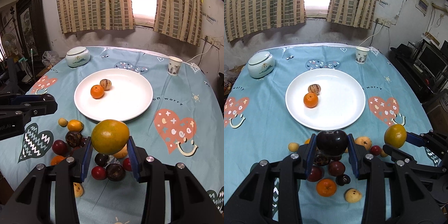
Assess if the lidded white ceramic jar @ (261, 64) is at a larger distance from the camera than the paper cup @ (362, 55). Return a boolean.

false

Say the depth of the dark purple plum @ (332, 142). (in millimeters)

It's about 107 millimeters away.

Is it the case that the striped tan fruit @ (315, 89) is closer to the camera than pixel (401, 125)? Return a boolean.

false

Say how far the striped tan fruit @ (315, 89) is from the lidded white ceramic jar @ (261, 64). (in millimeters)

approx 266 millimeters

